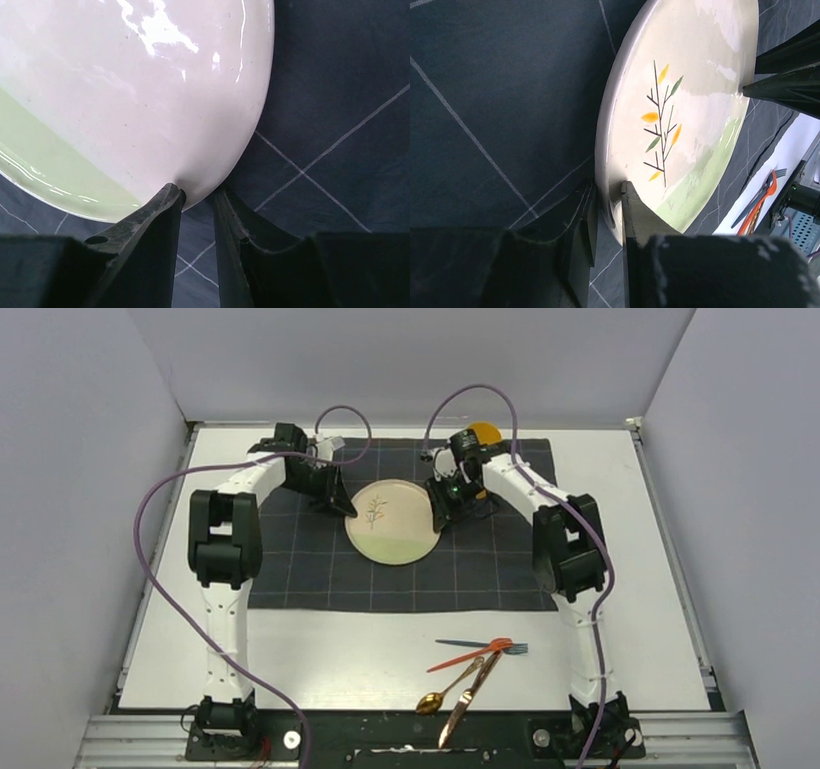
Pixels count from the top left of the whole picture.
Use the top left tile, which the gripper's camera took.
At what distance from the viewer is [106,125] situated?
15.3cm

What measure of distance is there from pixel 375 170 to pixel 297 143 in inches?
1.44

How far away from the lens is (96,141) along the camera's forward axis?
0.525ft

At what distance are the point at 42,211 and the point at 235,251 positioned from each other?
0.195 m

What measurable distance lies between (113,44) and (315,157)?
4.41 inches

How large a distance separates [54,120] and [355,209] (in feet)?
0.571

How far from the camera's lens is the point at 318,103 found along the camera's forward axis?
121 mm

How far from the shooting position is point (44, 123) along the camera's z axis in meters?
0.165

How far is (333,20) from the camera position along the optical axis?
0.349 ft

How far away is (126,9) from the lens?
0.124 meters

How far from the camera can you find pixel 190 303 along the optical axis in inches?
7.99

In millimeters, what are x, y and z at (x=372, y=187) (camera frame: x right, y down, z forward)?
(79, 15, 128)

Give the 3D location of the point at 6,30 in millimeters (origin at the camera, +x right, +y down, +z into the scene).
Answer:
(-107, -66, 145)

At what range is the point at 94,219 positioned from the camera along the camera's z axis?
18.2 centimetres

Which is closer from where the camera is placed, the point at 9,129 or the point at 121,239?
the point at 121,239

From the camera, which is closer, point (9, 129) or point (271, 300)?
point (271, 300)

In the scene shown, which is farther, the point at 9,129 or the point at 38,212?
the point at 38,212

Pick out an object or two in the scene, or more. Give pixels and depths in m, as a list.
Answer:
- plate (119, 80): 0.140 m
